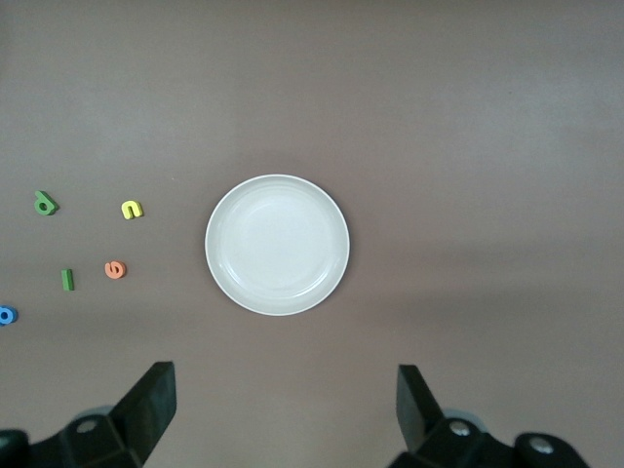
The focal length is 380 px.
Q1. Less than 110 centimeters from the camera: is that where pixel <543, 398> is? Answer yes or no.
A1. yes

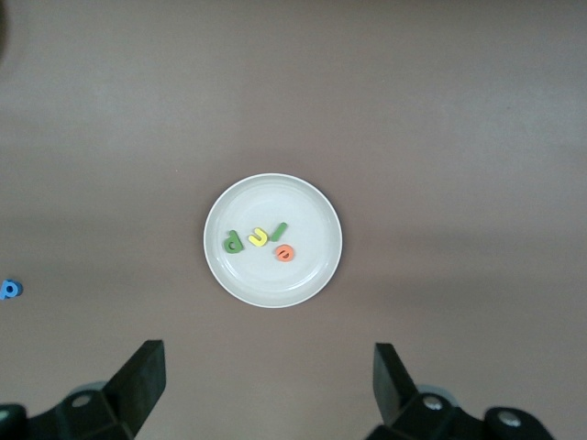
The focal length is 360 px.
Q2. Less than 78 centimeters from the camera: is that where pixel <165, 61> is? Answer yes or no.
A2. yes

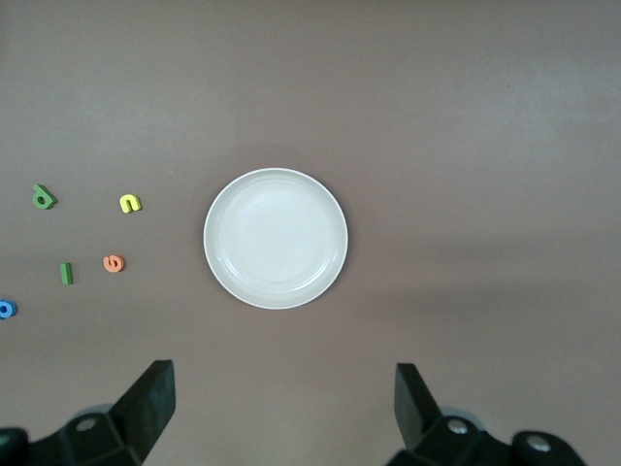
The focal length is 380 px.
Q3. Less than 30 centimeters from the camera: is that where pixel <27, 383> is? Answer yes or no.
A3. no

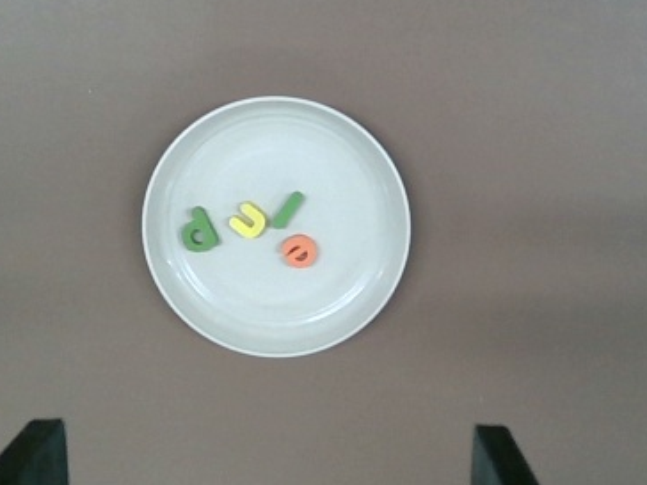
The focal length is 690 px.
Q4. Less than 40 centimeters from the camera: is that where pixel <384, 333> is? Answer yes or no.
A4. no

